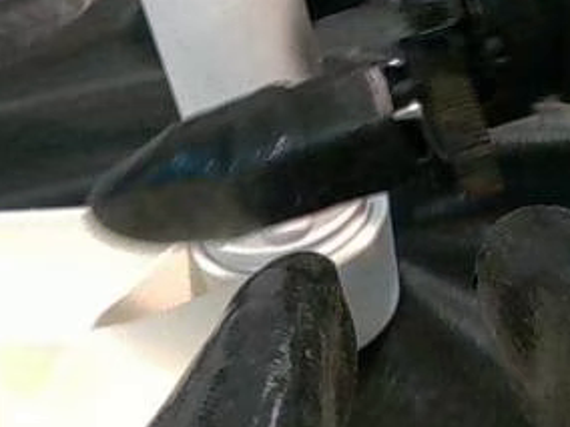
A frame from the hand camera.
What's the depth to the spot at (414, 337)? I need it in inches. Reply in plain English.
The camera is separated from the spot at (414, 337) by 9.3in.

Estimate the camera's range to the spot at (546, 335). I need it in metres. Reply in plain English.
The camera is separated from the spot at (546, 335) by 0.083m.

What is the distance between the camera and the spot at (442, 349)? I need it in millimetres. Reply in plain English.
The spot at (442, 349) has a depth from the camera of 231mm.

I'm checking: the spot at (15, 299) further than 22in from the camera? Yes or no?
No.

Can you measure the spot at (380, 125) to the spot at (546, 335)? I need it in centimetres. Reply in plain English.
Between the spot at (380, 125) and the spot at (546, 335), the distance is 7.8cm.

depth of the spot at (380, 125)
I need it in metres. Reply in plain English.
The spot at (380, 125) sits 0.154m from the camera.

